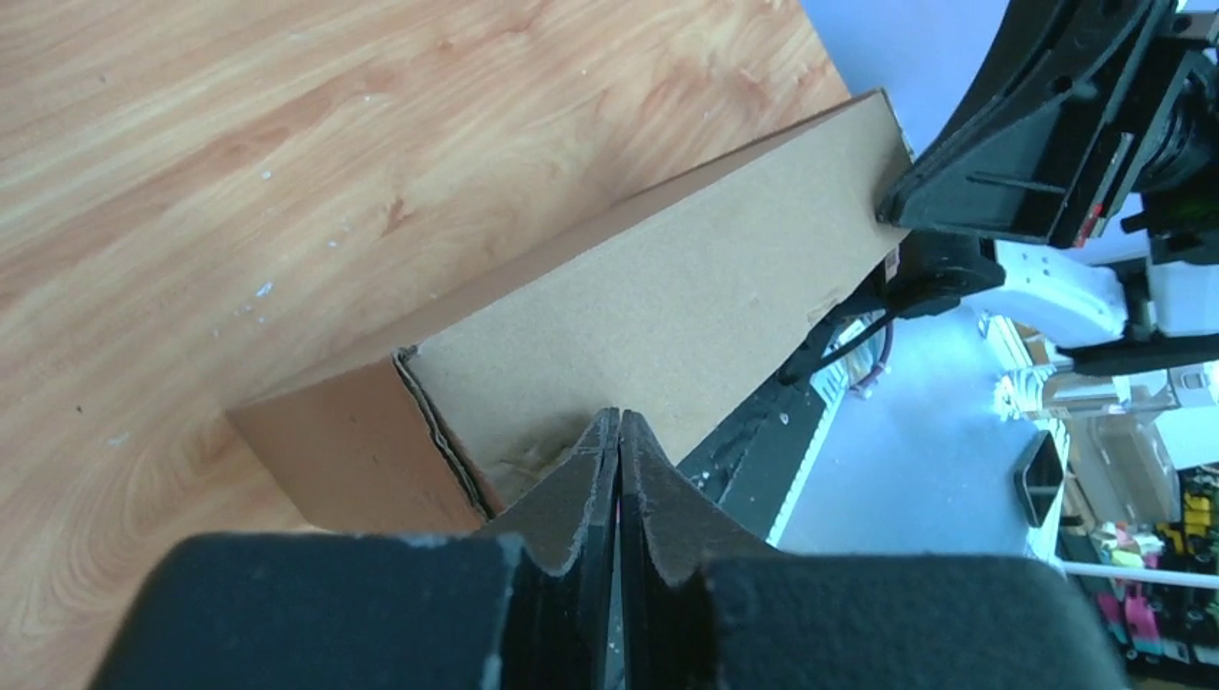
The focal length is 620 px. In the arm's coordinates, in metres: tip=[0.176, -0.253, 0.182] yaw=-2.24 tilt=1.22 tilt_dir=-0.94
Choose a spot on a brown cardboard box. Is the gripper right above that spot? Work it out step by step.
Brown cardboard box: pixel (646, 316)
Going straight down, the gripper lands at: (383, 458)
Offset right in the image ≈ 0.011 m
Offset up in the image ≈ 0.029 m
Image right, in the arm's axes = (cos(yaw), sin(yaw)) = (cos(-2.24), sin(-2.24)) = (-0.620, -0.784)
Image up, in the arm's axes = (-sin(yaw), cos(yaw)) = (0.784, -0.620)
Move = offset right × image right + offset up × image up = 0.011 × (-0.620, -0.784) + 0.029 × (0.784, -0.620) = (0.016, -0.027) m
Target = tip + move = (0.176, -0.253) + (0.016, -0.027) = (0.192, -0.280) m
Length of the move = √(0.016² + (-0.027)²) = 0.031 m
Lined up (within 0.02 m)? 0.031 ≥ 0.02, so no
